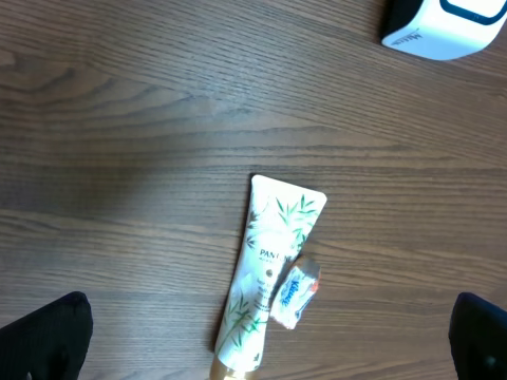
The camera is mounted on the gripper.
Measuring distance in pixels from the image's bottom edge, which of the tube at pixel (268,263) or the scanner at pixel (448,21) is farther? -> the scanner
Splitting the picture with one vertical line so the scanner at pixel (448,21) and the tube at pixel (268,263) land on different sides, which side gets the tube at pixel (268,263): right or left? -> left
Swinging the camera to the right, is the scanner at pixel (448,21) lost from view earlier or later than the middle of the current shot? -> later
